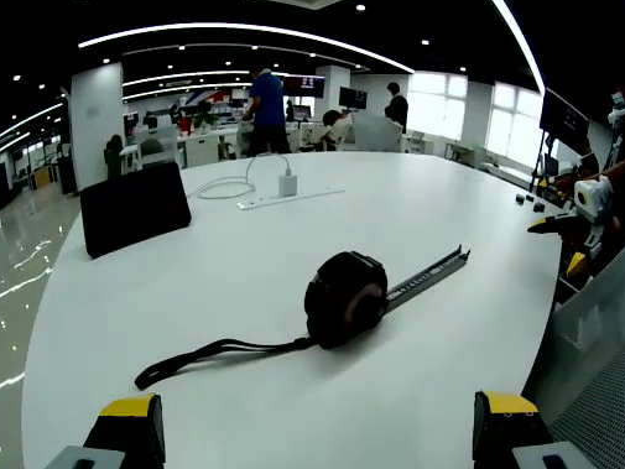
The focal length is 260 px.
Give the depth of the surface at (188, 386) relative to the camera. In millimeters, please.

194 mm

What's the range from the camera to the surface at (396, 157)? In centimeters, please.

148.3 cm

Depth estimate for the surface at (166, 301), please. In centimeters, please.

29.6 cm

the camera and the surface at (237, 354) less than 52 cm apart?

Yep

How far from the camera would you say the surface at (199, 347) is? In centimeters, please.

23.8 cm

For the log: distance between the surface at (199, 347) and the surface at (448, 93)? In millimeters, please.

6524 mm

